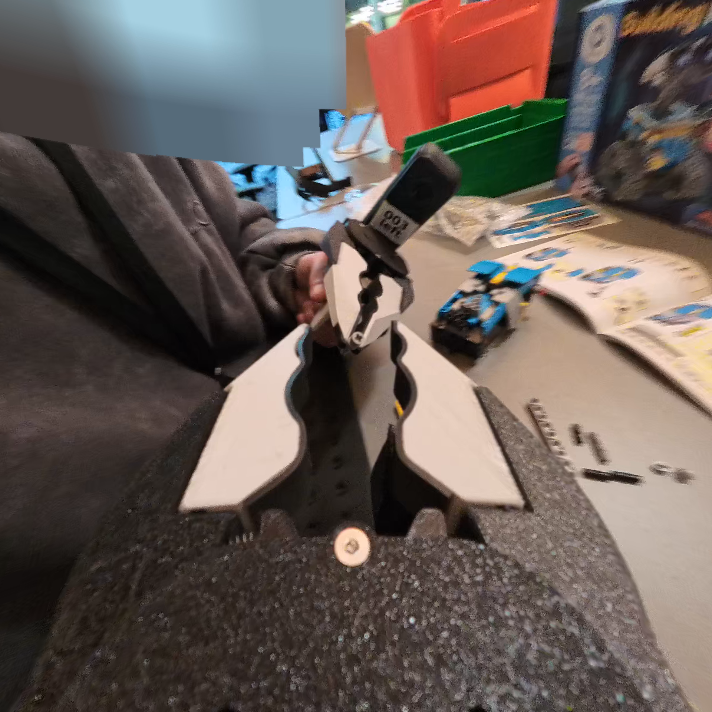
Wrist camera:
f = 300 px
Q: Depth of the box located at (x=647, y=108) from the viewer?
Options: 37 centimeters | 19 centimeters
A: 37 centimeters
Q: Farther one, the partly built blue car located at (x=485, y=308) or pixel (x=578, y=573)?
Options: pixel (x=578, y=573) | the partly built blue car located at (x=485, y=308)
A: the partly built blue car located at (x=485, y=308)
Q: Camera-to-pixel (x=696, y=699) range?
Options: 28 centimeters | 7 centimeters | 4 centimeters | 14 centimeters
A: 14 centimeters
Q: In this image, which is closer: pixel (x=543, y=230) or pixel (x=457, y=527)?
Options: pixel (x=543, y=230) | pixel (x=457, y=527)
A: pixel (x=457, y=527)
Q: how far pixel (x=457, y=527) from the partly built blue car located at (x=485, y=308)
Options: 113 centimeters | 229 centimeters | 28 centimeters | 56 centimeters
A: 28 centimeters
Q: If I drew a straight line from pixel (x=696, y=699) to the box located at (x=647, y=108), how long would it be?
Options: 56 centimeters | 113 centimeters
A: 56 centimeters
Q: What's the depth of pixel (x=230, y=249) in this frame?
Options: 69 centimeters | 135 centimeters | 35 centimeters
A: 35 centimeters
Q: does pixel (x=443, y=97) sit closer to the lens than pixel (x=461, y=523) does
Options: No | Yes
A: No
